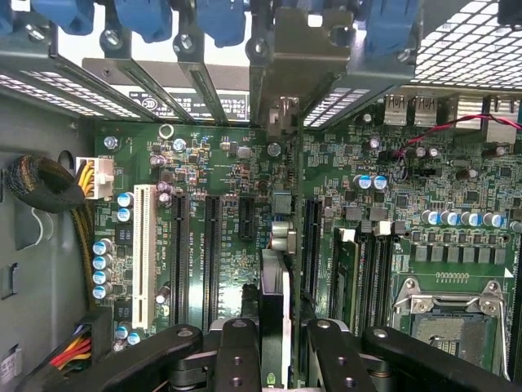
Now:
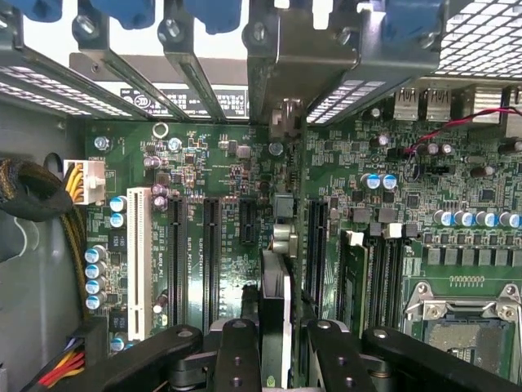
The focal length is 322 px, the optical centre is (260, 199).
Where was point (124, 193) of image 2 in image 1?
[131, 190]
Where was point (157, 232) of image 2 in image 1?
[160, 227]
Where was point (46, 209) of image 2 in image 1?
[61, 201]
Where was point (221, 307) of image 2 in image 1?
[220, 298]
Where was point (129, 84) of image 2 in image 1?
[142, 88]
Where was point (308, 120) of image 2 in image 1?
[304, 123]
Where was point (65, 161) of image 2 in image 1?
[77, 158]
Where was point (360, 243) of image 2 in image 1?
[351, 239]
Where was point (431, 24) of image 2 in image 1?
[405, 41]
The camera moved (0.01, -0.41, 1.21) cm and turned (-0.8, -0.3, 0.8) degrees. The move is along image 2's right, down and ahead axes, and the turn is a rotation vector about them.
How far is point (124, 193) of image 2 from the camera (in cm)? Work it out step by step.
In image 1: (131, 190)
Lens distortion: small
Corrected for the turn = (131, 190) rotated by (0.8, 0.3, -0.8) degrees = (133, 187)
Parallax in x = 133 - 124 = 9 px, too small to triangulate
Depth by eye: about 18.7 cm
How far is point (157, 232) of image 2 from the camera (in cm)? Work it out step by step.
In image 1: (160, 227)
Lens distortion: small
Corrected for the turn = (160, 227) rotated by (0.8, 0.3, -0.8) degrees = (162, 224)
Parallax in y = 224 - 232 = -8 px, too small to triangulate
Depth by eye: about 18.8 cm
